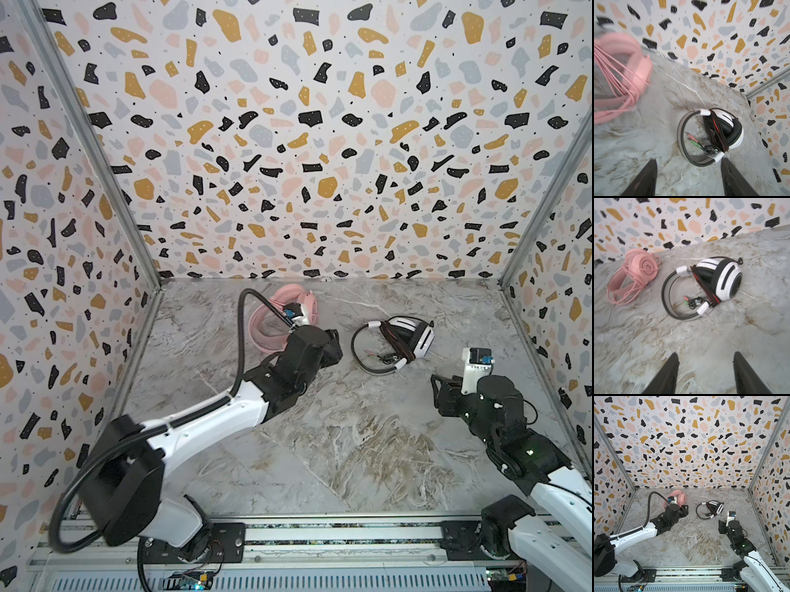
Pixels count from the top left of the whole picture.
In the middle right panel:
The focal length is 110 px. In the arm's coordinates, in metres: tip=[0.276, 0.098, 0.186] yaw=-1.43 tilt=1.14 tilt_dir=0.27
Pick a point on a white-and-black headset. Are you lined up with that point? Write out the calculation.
White-and-black headset: pixel (723, 279)
Where the gripper would land if lowered vertically: (727, 373)
Error right in the image ≈ 0.022 m (measured parallel to the ground, though from here the point appears left of the landing spot)
Error up in the image ≈ 0.163 m
Image right, in the arm's axes = (cos(yaw), sin(yaw)) = (cos(-1.43), sin(-1.43)) = (0.140, -0.990)
Image up, in the arm's axes = (-sin(yaw), cos(yaw)) = (0.990, 0.140)
Move = error right * image right + error up * image up = 0.022 * (0.140, -0.990) + 0.163 * (0.990, 0.140) = (0.164, 0.001) m
Goal = tip + move = (0.276, 0.098) + (0.164, 0.001) = (0.440, 0.099) m
Distance to move = sqrt(0.164^2 + 0.001^2) = 0.164 m
Lined up (within 0.02 m)? 0.164 >= 0.02, so no
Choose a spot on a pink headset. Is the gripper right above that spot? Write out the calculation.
Pink headset: pixel (641, 269)
Where the gripper would land if lowered vertically: (727, 373)
Error right in the image ≈ -0.258 m
Error up in the image ≈ 0.295 m
Image right, in the arm's axes = (cos(yaw), sin(yaw)) = (cos(-1.43), sin(-1.43)) = (0.140, -0.990)
Image up, in the arm's axes = (-sin(yaw), cos(yaw)) = (0.990, 0.140)
Move = error right * image right + error up * image up = -0.258 * (0.140, -0.990) + 0.295 * (0.990, 0.140) = (0.256, 0.297) m
Goal = tip + move = (0.276, 0.098) + (0.256, 0.297) = (0.532, 0.395) m
Distance to move = sqrt(0.256^2 + 0.297^2) = 0.392 m
Lined up (within 0.02 m)? 0.392 >= 0.02, so no
